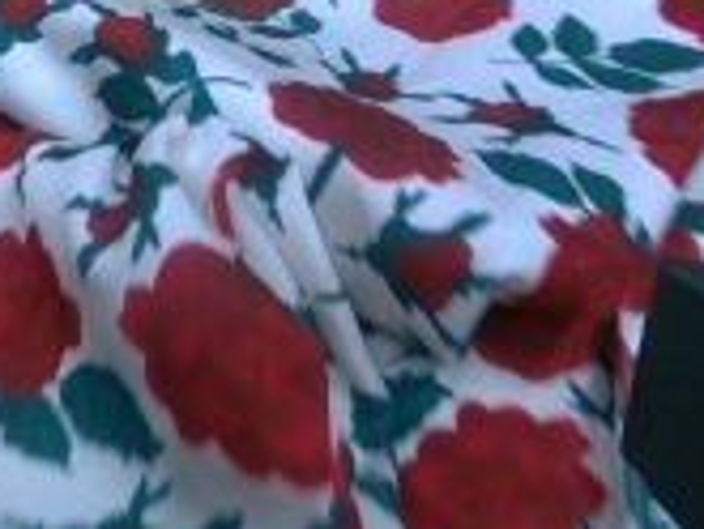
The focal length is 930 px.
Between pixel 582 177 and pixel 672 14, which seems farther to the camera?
pixel 672 14

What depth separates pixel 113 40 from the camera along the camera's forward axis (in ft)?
0.566

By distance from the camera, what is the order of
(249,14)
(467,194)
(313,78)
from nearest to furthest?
(467,194), (313,78), (249,14)

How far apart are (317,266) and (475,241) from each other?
2.5 centimetres

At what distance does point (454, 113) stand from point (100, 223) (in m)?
0.077

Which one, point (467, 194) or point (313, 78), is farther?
point (313, 78)

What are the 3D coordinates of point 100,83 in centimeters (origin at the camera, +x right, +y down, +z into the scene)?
(-4.8, -3.5, 17.3)

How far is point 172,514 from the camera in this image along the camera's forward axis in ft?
0.446

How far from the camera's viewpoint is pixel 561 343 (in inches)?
6.83

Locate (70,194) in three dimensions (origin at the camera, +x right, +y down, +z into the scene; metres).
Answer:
(-0.049, -0.012, 0.156)

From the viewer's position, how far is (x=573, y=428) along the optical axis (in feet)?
0.546

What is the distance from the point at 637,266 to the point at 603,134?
1.18 inches

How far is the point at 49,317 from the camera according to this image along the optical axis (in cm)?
15.5

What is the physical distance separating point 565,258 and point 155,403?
70 mm

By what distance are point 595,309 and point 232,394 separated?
0.068 metres

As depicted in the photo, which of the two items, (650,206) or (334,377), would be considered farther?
(650,206)

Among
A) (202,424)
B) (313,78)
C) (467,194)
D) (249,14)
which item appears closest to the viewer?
(202,424)

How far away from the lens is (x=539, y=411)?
0.167 m

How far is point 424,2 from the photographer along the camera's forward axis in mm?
234

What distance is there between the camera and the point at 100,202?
6.07 inches

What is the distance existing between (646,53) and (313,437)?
130 millimetres

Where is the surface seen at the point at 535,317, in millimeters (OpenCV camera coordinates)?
(32, 10, 173)

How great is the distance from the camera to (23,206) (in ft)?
0.538
